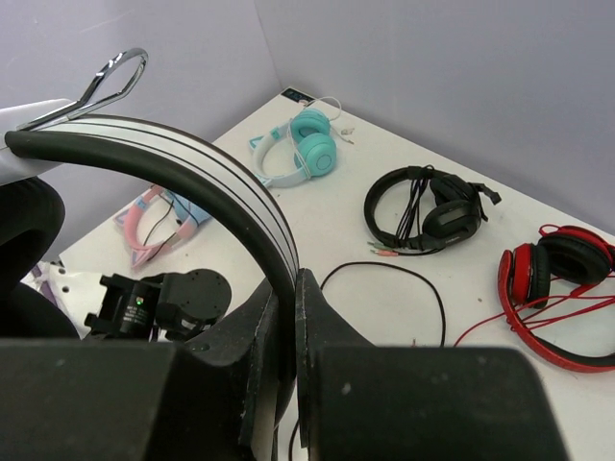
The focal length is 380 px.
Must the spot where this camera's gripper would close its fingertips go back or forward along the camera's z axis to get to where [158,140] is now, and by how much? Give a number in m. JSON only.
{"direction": "back", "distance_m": 0.053}

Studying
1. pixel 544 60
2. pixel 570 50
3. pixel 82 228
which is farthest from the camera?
pixel 82 228

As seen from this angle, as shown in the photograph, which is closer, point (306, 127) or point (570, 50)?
point (570, 50)

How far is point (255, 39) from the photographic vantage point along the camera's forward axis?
0.910 metres

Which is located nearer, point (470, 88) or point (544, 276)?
point (544, 276)

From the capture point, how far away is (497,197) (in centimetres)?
52.6

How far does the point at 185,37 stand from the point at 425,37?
0.502 m

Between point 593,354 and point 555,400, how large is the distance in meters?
0.081

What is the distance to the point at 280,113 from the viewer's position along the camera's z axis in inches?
37.16

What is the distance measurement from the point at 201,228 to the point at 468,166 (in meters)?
0.544

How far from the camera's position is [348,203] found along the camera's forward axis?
0.722m

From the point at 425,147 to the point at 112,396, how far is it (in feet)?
2.679

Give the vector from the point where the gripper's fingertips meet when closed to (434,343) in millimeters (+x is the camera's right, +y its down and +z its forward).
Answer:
(188, 137, 386)

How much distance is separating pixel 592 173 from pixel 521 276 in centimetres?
20.3

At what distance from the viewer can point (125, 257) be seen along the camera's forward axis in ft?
2.530

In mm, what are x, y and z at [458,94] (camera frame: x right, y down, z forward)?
(254, -238, 629)

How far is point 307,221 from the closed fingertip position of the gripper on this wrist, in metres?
0.571

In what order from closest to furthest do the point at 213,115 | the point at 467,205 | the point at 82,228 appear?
the point at 467,205 < the point at 82,228 < the point at 213,115

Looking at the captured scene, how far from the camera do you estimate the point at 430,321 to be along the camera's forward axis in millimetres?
555

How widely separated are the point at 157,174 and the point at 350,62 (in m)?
0.781

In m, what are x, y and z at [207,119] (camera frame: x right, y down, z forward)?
(-0.251, -0.291, 0.937)

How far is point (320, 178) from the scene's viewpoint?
779mm

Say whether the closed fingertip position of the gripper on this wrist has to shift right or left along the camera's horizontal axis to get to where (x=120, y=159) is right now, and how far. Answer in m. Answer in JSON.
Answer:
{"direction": "left", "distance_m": 0.037}

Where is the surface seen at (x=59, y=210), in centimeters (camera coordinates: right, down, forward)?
(-9.1, -0.9, 13.6)

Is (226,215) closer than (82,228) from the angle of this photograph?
Yes

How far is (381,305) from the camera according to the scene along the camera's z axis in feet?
1.924

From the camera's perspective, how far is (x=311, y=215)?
28.53 inches
